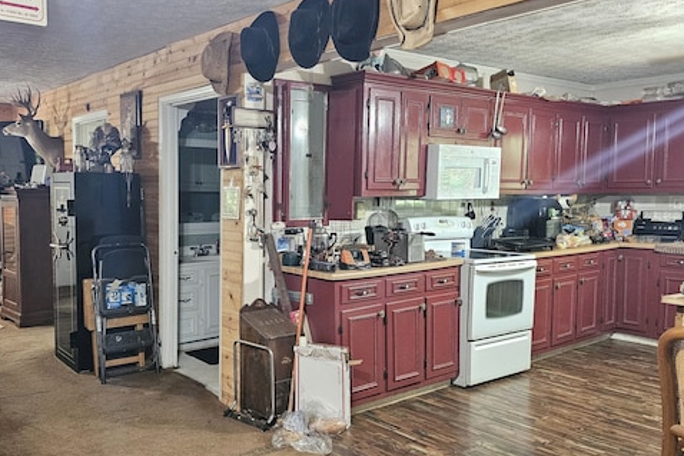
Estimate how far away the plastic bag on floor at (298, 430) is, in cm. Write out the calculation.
Opposite edges: (271, 434), (332, 444)
True size ≈ 35.2 cm
Size in pixels = √((332 - 271)² + (444 - 434)²) = 62 px
Focal length ≈ 620 px
Distance from the camera = focal length × true size / size in pixels = 620 × 35.2 / 62 = 352.0 cm
